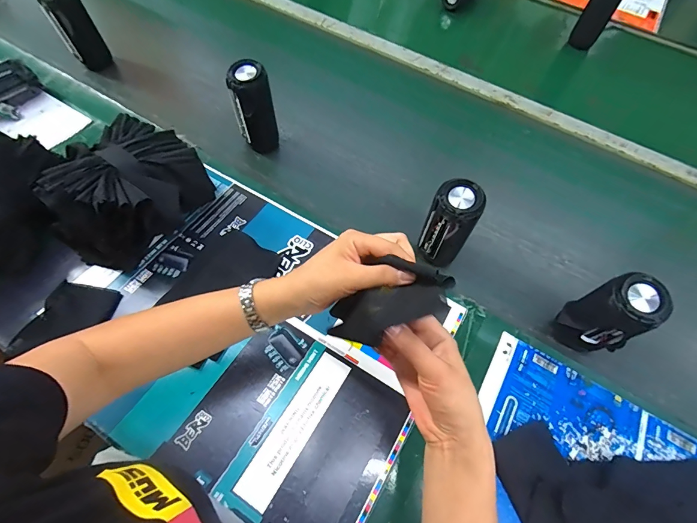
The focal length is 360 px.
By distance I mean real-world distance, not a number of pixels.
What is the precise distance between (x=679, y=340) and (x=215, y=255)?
26.71 inches

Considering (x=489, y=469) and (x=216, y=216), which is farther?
(x=216, y=216)

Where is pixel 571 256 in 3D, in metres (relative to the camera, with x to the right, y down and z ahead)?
(0.367, -0.008, 0.594)

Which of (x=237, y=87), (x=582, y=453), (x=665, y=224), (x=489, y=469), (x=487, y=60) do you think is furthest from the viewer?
(x=487, y=60)

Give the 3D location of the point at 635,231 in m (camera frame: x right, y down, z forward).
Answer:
(0.498, -0.053, 0.628)

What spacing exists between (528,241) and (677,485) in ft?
1.17

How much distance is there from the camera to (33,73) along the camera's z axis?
65.2 centimetres

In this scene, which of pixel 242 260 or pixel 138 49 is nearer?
pixel 242 260

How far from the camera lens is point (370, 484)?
0.40 meters

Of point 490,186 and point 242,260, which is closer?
point 242,260

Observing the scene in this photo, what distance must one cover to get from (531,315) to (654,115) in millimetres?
749

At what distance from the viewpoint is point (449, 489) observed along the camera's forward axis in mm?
304

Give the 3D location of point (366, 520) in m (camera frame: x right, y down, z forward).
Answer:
(0.020, 0.277, 0.387)

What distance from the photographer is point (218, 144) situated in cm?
65.5

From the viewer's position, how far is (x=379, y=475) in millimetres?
409

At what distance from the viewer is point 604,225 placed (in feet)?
2.09

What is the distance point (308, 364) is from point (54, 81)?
70.2 cm

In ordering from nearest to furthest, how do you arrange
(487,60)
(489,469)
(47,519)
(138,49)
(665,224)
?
(47,519) < (489,469) < (665,224) < (138,49) < (487,60)

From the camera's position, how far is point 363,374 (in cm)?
46.3

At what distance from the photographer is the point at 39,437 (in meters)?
0.24

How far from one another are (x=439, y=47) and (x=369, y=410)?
141.1cm

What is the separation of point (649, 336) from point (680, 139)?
0.66m

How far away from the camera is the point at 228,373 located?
1.489 feet
